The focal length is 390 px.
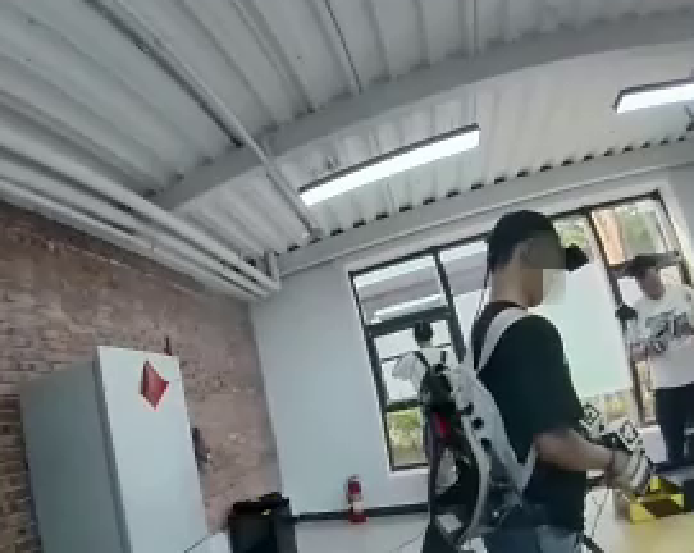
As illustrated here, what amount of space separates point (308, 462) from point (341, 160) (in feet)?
8.556

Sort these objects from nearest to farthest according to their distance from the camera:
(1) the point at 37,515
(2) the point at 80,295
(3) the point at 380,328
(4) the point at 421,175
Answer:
(1) the point at 37,515
(2) the point at 80,295
(4) the point at 421,175
(3) the point at 380,328

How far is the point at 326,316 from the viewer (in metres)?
3.876

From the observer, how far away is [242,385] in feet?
10.542

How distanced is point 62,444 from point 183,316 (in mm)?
1712

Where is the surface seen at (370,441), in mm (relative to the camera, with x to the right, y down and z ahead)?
(277, 1468, 3463)

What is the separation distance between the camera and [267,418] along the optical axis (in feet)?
11.620

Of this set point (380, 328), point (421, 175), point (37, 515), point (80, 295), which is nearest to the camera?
point (37, 515)

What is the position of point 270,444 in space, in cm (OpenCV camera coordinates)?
(-66.4, 156.7, 343.1)

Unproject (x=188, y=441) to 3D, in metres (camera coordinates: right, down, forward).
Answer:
(-0.588, 0.622, 1.312)

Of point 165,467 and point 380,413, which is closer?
point 165,467

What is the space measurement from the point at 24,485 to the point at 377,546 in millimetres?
2411

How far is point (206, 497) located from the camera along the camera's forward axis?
7.002 feet

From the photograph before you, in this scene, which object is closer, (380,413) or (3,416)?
(3,416)

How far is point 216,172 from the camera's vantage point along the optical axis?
7.727 feet

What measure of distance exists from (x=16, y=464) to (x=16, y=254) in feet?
3.221

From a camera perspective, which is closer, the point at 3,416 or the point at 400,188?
the point at 3,416

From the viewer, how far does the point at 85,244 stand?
189.3 cm

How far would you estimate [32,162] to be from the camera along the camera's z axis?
144.4 cm

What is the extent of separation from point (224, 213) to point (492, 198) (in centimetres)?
231.6

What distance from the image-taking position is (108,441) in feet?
3.078

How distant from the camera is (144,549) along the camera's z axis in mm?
879

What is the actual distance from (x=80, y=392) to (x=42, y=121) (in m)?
1.402
